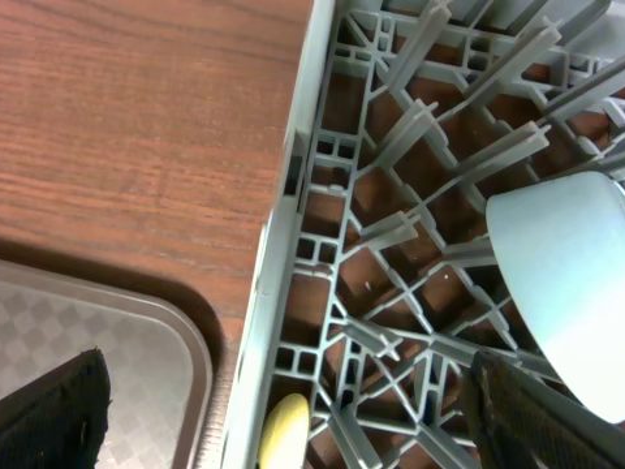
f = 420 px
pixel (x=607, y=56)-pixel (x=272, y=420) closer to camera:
pixel (x=272, y=420)
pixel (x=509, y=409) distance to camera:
7.8 centimeters
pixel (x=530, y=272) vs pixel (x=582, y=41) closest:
pixel (x=530, y=272)
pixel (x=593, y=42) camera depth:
27.1 centimeters
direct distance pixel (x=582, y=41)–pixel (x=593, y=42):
0.6 centimeters
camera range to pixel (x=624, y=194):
18.9 centimeters
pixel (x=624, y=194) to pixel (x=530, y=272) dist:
5.5 centimeters
